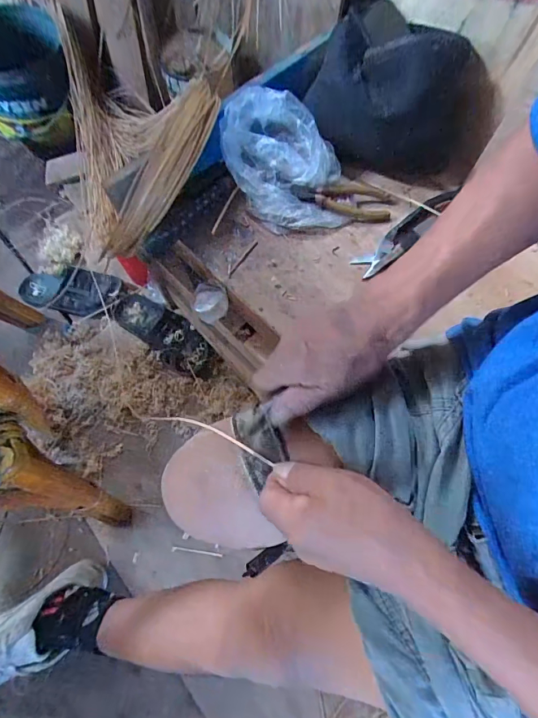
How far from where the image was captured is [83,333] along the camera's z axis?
0.878 m

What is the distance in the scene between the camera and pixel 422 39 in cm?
51.0

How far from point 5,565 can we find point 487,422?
2.620 ft

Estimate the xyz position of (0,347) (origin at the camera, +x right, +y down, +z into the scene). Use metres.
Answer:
(-0.583, -0.024, 0.858)

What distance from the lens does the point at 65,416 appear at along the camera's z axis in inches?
30.55

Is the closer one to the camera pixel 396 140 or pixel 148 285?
pixel 396 140

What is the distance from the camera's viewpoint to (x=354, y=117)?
59.4 cm

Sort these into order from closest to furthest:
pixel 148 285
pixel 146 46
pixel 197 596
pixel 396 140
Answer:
pixel 197 596
pixel 396 140
pixel 148 285
pixel 146 46

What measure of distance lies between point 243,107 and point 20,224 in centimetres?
77.5

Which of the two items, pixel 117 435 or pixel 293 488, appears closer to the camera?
pixel 293 488

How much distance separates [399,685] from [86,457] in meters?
0.630

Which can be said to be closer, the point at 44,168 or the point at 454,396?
the point at 454,396

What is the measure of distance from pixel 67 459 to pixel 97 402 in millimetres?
118

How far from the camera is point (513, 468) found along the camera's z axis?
24.8 cm

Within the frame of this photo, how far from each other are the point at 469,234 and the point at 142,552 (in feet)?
2.313

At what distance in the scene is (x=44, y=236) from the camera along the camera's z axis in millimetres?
1010

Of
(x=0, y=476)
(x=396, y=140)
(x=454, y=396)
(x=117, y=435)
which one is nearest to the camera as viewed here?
(x=454, y=396)

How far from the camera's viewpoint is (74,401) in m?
0.786

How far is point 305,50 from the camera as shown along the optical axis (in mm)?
613

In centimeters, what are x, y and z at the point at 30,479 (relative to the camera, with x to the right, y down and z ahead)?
(-25.8, 13.1, 42.9)

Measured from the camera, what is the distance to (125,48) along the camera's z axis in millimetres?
1067

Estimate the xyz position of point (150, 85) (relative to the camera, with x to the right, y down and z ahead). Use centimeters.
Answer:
(-32.6, -74.8, 108.3)

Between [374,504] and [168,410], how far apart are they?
0.600 metres
